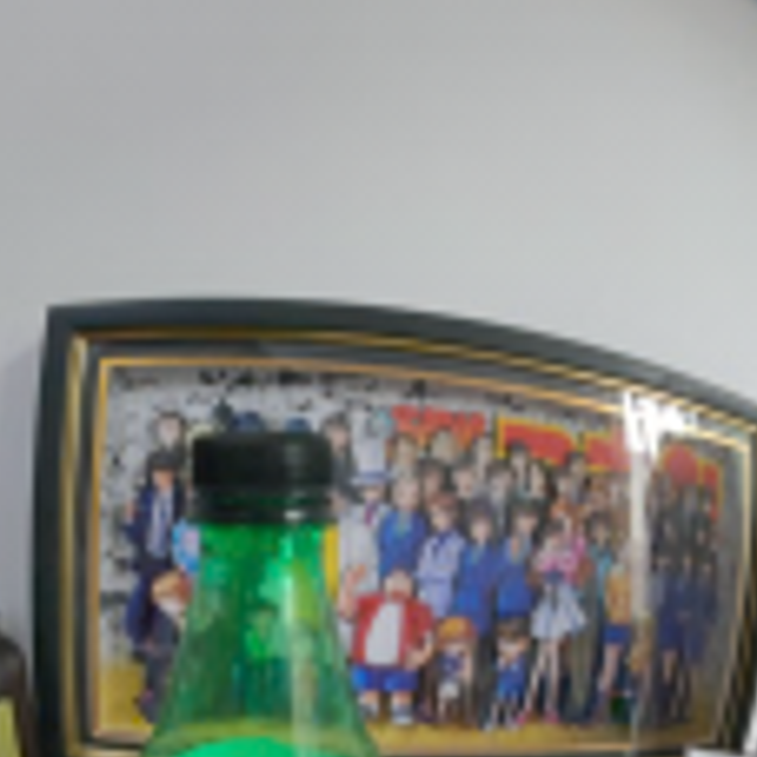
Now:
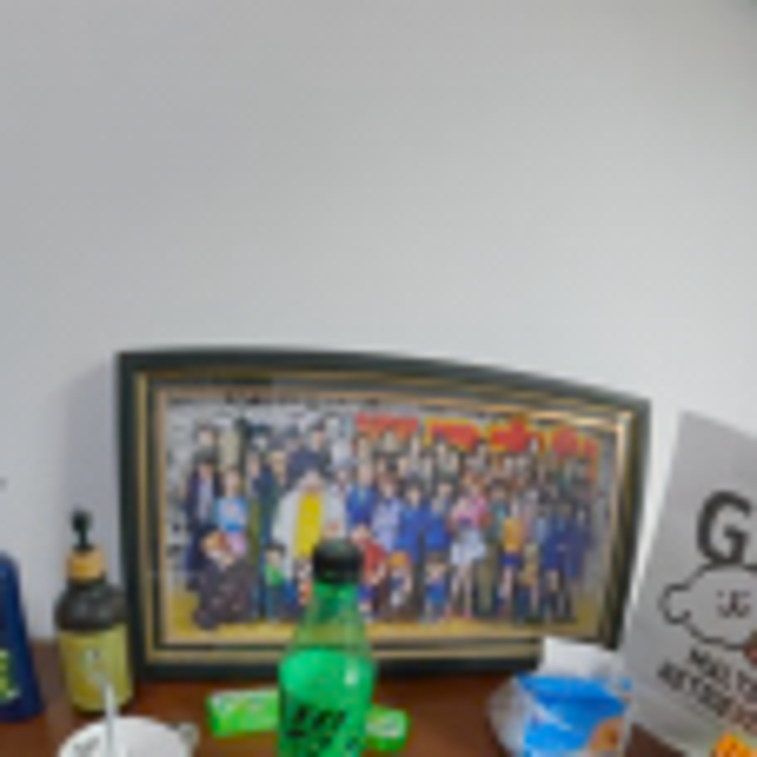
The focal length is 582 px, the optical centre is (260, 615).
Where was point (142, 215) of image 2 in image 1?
[113, 159]
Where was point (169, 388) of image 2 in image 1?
[119, 359]
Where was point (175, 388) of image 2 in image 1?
[129, 360]
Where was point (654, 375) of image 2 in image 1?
out of view
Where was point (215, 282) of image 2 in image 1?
[200, 232]
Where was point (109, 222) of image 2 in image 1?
[72, 168]
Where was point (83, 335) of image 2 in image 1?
[20, 301]
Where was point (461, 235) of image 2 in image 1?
[526, 190]
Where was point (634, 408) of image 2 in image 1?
out of view
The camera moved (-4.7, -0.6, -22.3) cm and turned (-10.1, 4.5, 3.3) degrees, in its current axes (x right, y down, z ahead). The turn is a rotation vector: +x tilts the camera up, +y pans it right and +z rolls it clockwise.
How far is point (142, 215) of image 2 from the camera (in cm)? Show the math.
In image 1: (113, 159)
Lens distortion: too large to triangulate
Depth by eye ≈ 49.9 cm
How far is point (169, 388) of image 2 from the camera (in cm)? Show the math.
In image 1: (119, 359)
Lens distortion: too large to triangulate
Depth by eye ≈ 54.5 cm
